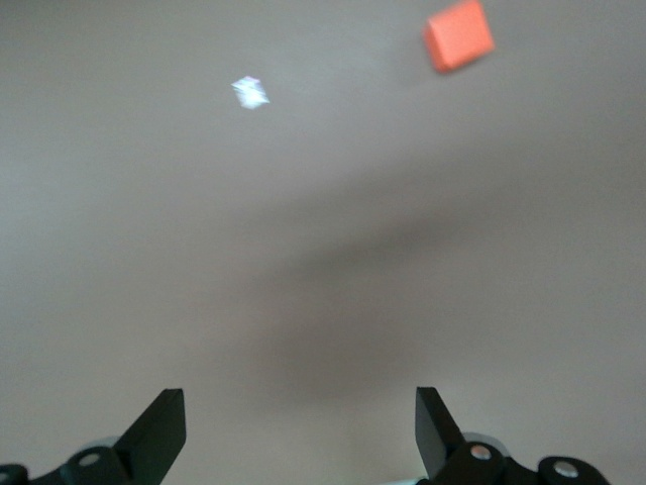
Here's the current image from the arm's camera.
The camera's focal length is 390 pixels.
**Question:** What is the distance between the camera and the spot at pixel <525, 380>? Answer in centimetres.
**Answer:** 56.9 cm, roughly.

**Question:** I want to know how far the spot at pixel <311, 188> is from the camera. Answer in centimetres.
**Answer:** 49.9 cm or so.

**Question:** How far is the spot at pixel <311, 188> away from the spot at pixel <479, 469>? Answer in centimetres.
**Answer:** I get 42.7 cm.

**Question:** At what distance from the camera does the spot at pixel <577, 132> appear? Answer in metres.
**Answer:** Estimated at 0.463 m.

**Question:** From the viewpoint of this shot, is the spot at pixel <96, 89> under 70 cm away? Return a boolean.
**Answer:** true

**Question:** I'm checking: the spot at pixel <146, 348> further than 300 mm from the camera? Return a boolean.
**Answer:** true

